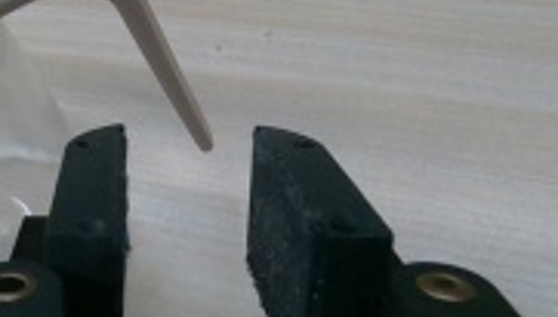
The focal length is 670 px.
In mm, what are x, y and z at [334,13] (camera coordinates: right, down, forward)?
(16, -45, 213)

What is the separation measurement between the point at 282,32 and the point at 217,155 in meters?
0.047

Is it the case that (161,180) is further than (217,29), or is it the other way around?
(217,29)

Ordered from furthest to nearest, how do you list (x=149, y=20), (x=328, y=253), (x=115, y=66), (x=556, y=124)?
1. (x=115, y=66)
2. (x=556, y=124)
3. (x=149, y=20)
4. (x=328, y=253)

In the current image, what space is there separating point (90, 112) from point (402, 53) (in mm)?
94

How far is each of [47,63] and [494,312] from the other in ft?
0.595

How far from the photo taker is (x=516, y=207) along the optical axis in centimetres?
17.2

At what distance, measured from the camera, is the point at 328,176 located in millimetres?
91

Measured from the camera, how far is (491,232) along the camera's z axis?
0.169 metres

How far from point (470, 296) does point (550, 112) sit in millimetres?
120

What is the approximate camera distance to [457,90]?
19.2 cm

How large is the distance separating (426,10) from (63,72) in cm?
11.5

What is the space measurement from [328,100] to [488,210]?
5.1cm

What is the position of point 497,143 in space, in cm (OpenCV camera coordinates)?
(5.3, -0.4, 18.2)

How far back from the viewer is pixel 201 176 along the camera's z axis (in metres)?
0.187

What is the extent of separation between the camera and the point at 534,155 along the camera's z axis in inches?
7.06

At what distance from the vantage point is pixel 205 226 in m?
0.178

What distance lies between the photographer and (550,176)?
17.6 centimetres

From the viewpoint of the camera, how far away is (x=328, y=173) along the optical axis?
92mm

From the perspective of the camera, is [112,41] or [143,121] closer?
[143,121]

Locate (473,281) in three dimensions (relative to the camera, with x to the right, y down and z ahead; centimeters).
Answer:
(2.1, 1.4, 8.1)

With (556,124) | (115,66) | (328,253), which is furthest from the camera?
(115,66)

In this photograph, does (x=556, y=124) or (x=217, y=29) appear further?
(x=217, y=29)
